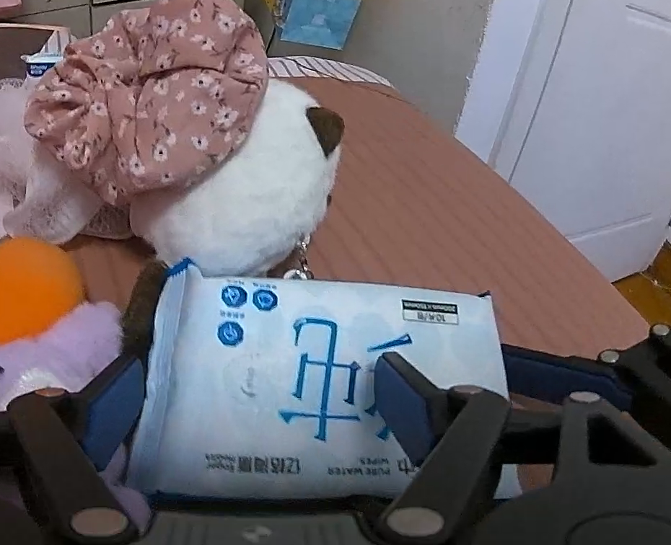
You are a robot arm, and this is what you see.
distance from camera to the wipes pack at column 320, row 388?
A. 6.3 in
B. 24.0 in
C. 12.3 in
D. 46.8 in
A.
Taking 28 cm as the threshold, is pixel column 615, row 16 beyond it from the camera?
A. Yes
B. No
A.
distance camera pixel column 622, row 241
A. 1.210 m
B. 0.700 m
A.
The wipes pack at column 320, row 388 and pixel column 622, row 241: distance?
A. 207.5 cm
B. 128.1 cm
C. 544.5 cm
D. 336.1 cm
B.
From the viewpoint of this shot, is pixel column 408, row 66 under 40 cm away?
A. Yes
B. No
B.
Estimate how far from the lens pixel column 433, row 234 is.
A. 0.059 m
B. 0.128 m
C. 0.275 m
C.
